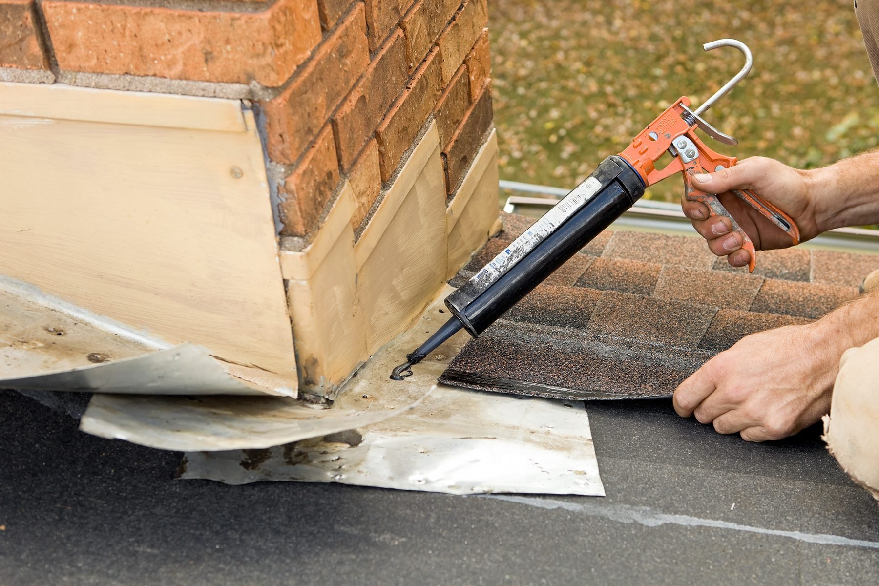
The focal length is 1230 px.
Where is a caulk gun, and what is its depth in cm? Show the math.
Location: (601, 214)
Edges: (390, 376), (752, 60)
Size in the image = √((752 - 390)² + (376 - 60)²) = 481 px
True size ≈ 38.8 cm
Depth = focal length · true size / size in the image = 1230 · 38.8 / 481 = 99.2 cm
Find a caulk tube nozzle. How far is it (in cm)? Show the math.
Location: (426, 348)
Edges: (391, 380), (459, 320)
Size in the image = √((459 - 391)² + (380 - 320)²) = 91 px
True size ≈ 7.3 cm
Depth = focal length · true size / size in the image = 1230 · 7.3 / 91 = 98.7 cm
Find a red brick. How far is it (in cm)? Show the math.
Location: (317, 90)
Edges: (270, 156), (361, 5)
Size in the image = √((361 - 270)² + (156 - 5)²) = 176 px
True size ≈ 12.4 cm
Depth = focal length · true size / size in the image = 1230 · 12.4 / 176 = 86.7 cm
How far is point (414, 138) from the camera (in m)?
1.03
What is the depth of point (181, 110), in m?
0.83
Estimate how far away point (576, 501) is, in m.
0.85
